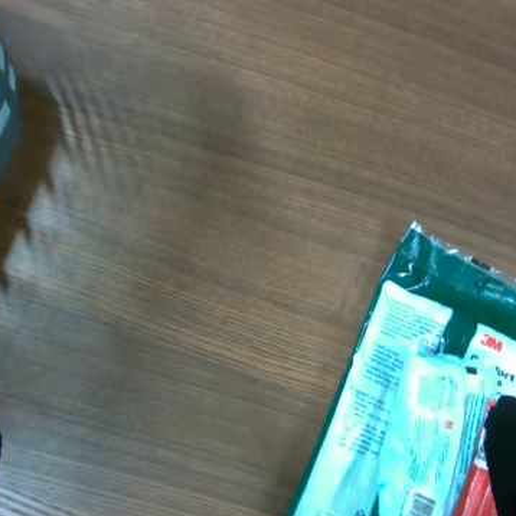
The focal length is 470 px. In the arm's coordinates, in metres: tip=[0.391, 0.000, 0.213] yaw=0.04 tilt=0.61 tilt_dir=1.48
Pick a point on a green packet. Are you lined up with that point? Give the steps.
Green packet: at (451, 309)
Spot straight below the gripper: (210, 358)
Offset right in the picture: about 0.166 m
Offset up in the picture: about 0.034 m
Picture right, in the arm's axes = (cos(yaw), sin(yaw)) = (cos(0.04), sin(0.04)) = (0.999, 0.040)
Picture up, in the arm's axes = (-sin(yaw), cos(yaw)) = (-0.040, 0.999)
Move = offset right * picture right + offset up * picture up = 0.166 * (0.999, 0.040) + 0.034 * (-0.040, 0.999) = (0.164, 0.041) m
New position = tip + move = (0.391, 0.000) + (0.164, 0.041) = (0.555, 0.041) m
Length of the move = sqrt(0.164^2 + 0.041^2) = 0.169 m
Lined up (within 0.02 m)? 0.169 >= 0.02, so no
